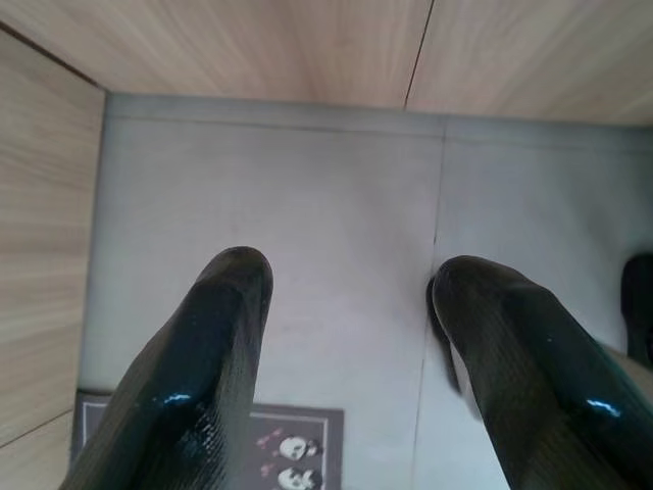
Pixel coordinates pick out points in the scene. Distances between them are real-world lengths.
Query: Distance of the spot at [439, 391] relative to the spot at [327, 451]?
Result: 7.9in
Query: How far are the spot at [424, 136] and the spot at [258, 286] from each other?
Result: 23.8in
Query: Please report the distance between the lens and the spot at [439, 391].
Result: 24.8in
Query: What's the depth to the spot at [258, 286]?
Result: 3.3in
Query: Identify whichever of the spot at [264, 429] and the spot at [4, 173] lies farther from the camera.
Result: The spot at [264, 429]
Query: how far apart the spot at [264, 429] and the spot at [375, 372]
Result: 8.0in
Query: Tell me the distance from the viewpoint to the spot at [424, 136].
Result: 25.2in
